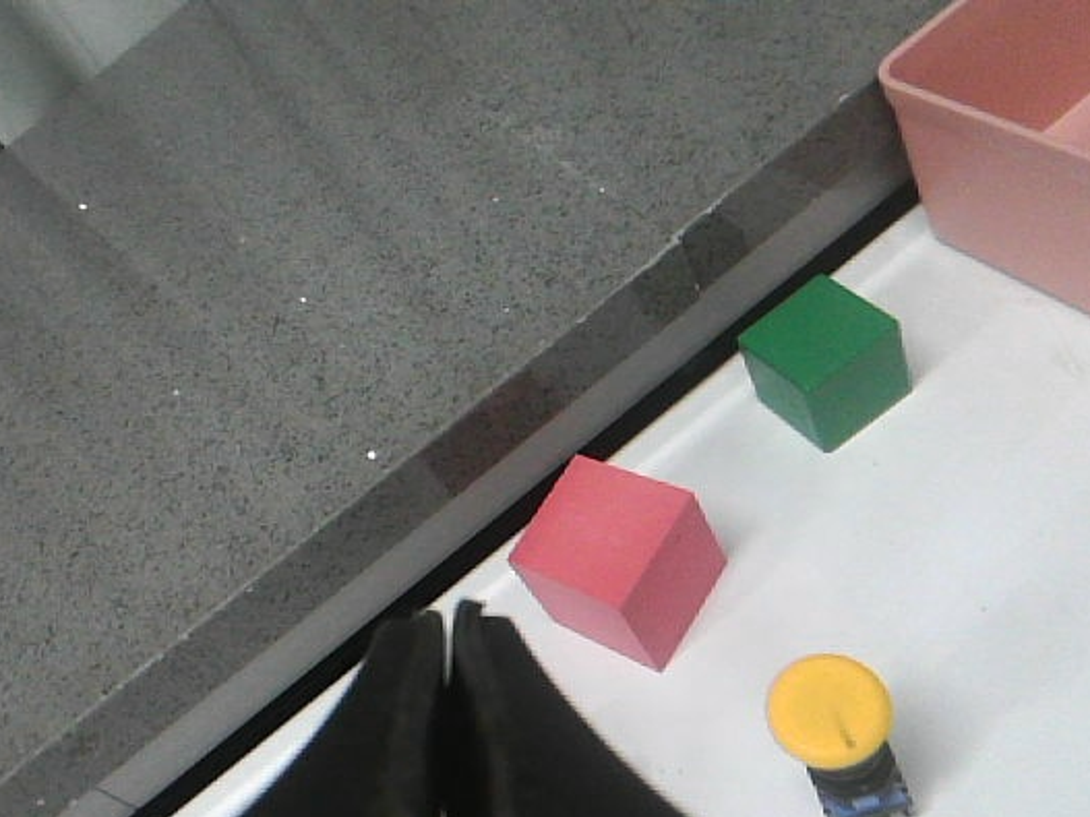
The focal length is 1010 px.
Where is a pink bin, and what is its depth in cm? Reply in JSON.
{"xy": [995, 87], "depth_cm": 47.9}
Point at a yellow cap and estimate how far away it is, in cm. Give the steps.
Position in the image: (830, 708)
Opposite edges: (829, 654), (829, 768)
Apparent size = 768 − 654 = 114 px
Physical size ≈ 3.6 cm
Distance = focal length × physical size / apparent size = 1010 × 3.6 / 114 = 31.9 cm
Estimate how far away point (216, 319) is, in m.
0.594
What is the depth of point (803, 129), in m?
0.455
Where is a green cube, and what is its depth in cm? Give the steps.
Position in the image: (826, 362)
Opposite edges: (768, 406), (888, 314)
Apparent size = √((888 − 768)² + (406 − 314)²) = 151 px
Physical size ≈ 6.8 cm
Distance = focal length × physical size / apparent size = 1010 × 6.8 / 151 = 45.5 cm
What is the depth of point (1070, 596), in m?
0.385
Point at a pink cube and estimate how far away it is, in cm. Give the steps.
Position in the image: (619, 557)
Opposite edges: (539, 509), (703, 601)
Apparent size = √((703 − 539)² + (601 − 509)²) = 188 px
Physical size ≈ 8.2 cm
Distance = focal length × physical size / apparent size = 1010 × 8.2 / 188 = 44.1 cm
